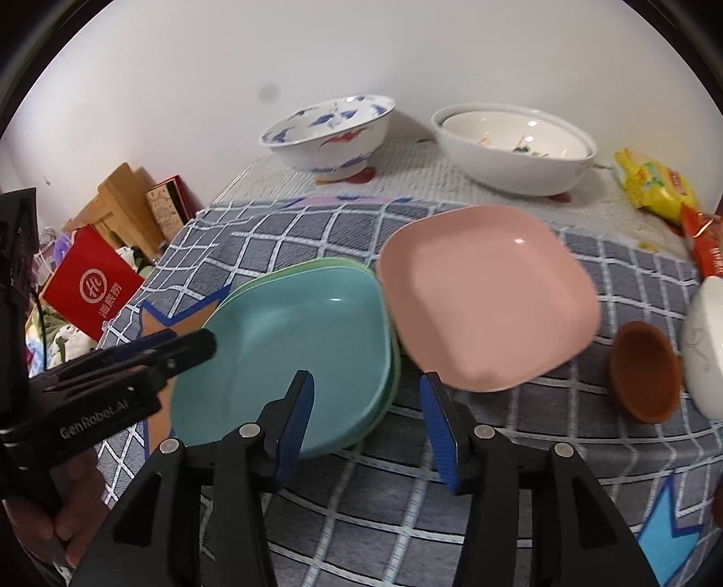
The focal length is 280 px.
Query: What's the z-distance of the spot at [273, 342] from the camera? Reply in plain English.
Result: I'd estimate 19.9 centimeters.
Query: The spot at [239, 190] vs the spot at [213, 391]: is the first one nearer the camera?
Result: No.
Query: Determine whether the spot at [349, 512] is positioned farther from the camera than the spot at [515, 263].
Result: No.
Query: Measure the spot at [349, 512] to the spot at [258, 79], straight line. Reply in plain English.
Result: I get 58.2 centimeters.
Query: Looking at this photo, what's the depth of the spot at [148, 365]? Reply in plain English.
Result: Depth: 9.7 centimeters.
